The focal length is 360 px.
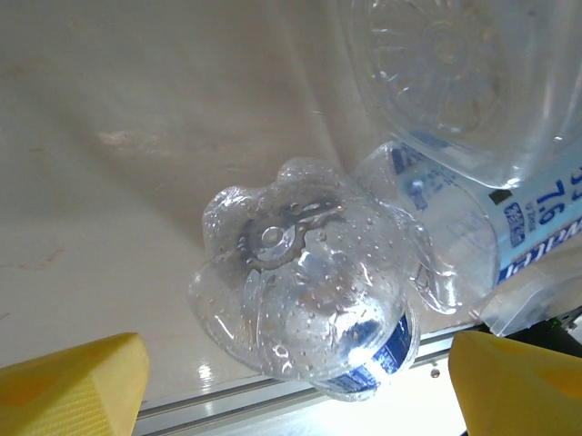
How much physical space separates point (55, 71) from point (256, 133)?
2.14 inches

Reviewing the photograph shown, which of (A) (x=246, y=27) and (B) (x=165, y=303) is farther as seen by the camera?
(B) (x=165, y=303)

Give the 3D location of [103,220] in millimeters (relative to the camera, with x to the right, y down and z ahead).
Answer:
(-59, 1, 111)

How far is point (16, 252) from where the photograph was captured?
10.6cm

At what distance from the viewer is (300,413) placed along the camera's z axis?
0.919 feet

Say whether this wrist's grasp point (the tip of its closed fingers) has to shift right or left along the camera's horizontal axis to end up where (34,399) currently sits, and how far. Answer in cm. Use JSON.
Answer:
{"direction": "left", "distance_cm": 4.7}

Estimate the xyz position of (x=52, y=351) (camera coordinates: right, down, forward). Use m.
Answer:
(-0.092, 0.051, 0.136)

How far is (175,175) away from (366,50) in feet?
0.222

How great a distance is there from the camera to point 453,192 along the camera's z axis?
0.100m

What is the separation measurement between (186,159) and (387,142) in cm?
6.8

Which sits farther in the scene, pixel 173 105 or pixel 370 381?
pixel 370 381

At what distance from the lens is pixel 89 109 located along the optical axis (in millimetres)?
90

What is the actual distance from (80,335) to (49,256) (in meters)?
0.043

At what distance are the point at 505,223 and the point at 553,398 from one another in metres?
0.052

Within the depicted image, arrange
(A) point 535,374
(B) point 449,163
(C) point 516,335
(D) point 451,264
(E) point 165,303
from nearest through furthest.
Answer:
(A) point 535,374, (B) point 449,163, (D) point 451,264, (E) point 165,303, (C) point 516,335

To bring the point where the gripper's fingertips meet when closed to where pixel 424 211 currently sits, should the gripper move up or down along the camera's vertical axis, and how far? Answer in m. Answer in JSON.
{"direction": "up", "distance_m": 0.037}

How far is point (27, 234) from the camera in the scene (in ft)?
0.341

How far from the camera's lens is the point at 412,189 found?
11.4 cm

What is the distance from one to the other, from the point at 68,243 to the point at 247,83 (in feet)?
0.245

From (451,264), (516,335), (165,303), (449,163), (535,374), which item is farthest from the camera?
(516,335)

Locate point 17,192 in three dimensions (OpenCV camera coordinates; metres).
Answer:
(-0.074, -0.007, 0.096)

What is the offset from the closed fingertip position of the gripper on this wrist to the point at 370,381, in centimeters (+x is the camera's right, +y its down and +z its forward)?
(2.6, 2.3, 3.1)

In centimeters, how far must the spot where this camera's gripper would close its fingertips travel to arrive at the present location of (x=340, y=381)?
3.3

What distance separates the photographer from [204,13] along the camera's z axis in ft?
0.286

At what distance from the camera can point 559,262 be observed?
0.303m

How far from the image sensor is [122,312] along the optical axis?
138 mm
